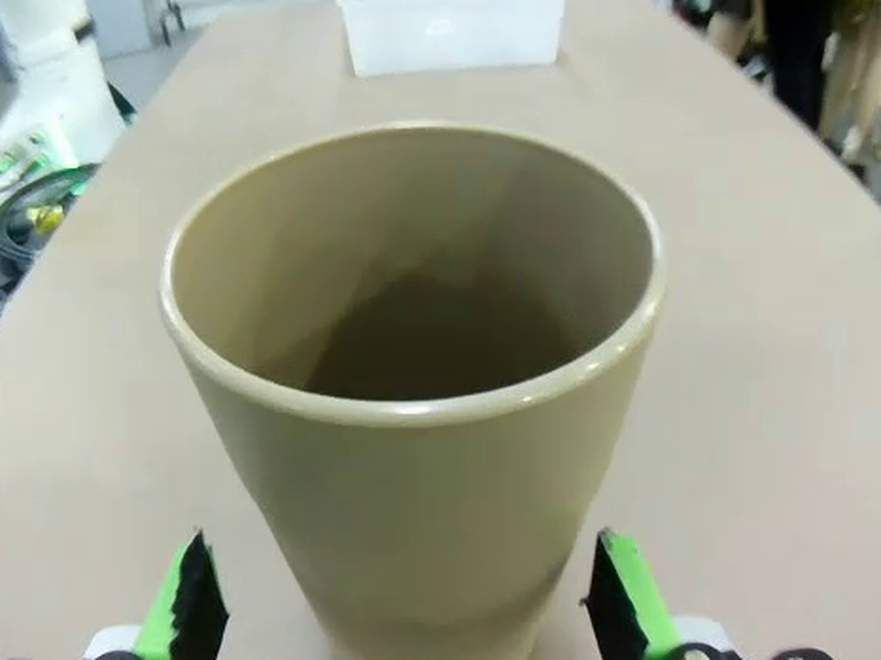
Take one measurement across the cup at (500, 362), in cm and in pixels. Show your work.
Physical size ≈ 7.8 cm
Endpoints: (253, 496), (666, 274)
Size in the image = sqrt((666 - 253)^2 + (496 - 274)^2) = 469 px
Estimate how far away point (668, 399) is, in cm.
29.0
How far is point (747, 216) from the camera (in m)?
0.397
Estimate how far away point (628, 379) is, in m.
0.097
